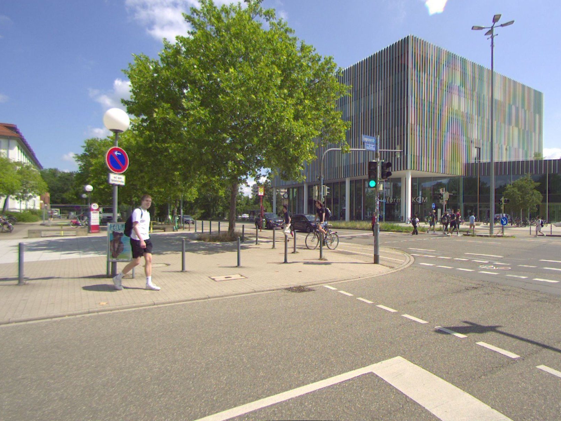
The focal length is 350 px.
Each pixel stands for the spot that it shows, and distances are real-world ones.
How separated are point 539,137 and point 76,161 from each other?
3704 inches

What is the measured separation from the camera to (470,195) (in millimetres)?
58496

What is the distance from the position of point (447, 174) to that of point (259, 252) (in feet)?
188

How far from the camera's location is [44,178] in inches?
1618

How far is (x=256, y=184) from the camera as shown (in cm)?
2628

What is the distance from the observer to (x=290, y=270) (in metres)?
9.15

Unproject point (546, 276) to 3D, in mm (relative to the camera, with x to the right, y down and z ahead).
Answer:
(6347, 1522, 7817)

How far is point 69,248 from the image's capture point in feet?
47.8

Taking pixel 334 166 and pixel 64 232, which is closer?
pixel 64 232

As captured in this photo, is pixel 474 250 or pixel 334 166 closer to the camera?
pixel 474 250

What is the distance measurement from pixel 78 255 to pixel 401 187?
5831 centimetres

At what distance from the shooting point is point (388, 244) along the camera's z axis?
1713 cm

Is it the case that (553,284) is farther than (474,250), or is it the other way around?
(474,250)

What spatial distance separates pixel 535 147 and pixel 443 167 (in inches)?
1362

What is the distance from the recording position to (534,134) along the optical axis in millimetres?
73983

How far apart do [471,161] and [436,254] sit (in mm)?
54362

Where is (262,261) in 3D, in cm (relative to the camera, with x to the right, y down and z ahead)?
(-53, 146, 1030)

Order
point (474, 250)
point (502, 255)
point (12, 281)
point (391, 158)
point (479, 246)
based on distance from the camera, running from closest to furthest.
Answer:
point (12, 281)
point (502, 255)
point (474, 250)
point (479, 246)
point (391, 158)

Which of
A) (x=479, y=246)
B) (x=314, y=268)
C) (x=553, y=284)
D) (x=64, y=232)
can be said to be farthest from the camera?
(x=64, y=232)

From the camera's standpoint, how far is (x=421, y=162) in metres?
53.2

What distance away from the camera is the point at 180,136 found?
47.4 ft

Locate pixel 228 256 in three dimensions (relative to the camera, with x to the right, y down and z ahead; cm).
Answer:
(-172, 148, 1167)

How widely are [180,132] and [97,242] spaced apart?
22.3 feet
